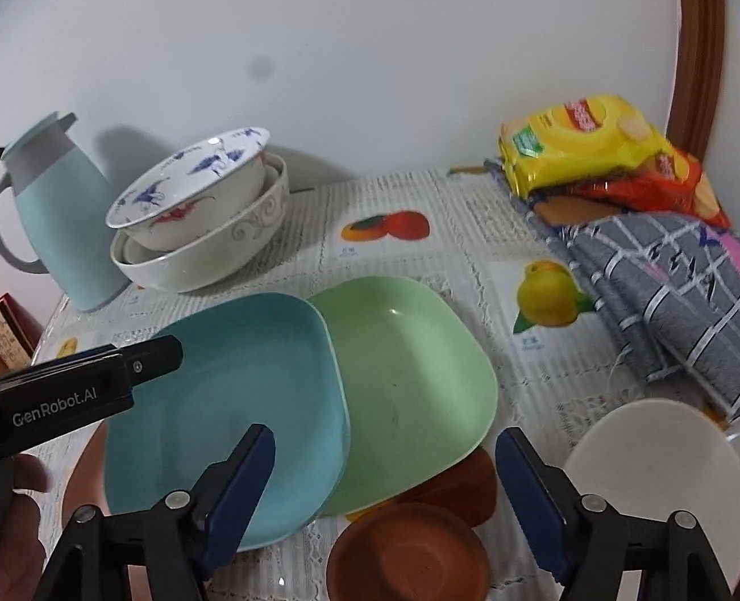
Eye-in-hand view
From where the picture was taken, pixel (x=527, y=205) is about 325 mm away.
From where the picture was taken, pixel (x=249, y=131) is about 334 mm away.
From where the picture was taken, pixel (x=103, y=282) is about 329 mm away.
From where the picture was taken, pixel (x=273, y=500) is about 129 mm away.
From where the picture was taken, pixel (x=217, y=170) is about 365 mm away.
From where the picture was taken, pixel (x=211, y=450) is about 171 mm away.
